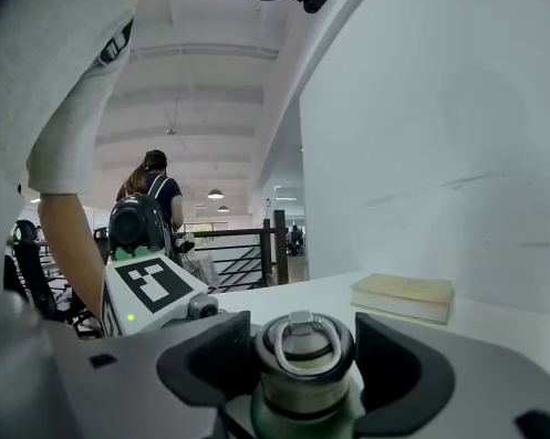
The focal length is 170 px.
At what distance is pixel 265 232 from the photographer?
7.809 feet

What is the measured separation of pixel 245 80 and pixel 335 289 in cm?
368.0

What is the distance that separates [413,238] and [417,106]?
41.4cm

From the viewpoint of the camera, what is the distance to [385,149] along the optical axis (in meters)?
0.499

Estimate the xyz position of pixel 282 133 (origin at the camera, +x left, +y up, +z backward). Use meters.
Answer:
(-0.077, 1.088, -1.998)

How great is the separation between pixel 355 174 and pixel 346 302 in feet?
1.781

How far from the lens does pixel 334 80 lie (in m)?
0.783

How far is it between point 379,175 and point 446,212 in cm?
29.0

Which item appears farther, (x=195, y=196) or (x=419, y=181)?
(x=195, y=196)

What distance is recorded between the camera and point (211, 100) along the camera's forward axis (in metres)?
3.027

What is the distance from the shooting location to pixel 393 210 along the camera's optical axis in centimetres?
47.7

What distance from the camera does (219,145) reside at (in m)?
4.493

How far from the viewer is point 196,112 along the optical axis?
10.755 ft

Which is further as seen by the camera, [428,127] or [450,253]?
[428,127]

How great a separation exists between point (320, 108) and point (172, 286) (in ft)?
4.023

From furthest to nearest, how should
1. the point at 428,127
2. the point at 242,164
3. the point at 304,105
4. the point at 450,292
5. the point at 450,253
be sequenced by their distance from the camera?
1. the point at 242,164
2. the point at 304,105
3. the point at 428,127
4. the point at 450,253
5. the point at 450,292

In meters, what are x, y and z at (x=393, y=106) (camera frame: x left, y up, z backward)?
(-0.397, 0.409, -0.440)

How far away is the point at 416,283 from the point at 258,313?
1.307 ft

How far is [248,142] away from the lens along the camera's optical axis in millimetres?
4549

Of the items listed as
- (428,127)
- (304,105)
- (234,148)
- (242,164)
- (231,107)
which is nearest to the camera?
(428,127)

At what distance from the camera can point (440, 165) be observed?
306 millimetres

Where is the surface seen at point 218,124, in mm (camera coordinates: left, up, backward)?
(1408, 2306, -3782)

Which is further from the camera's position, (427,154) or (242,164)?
(242,164)
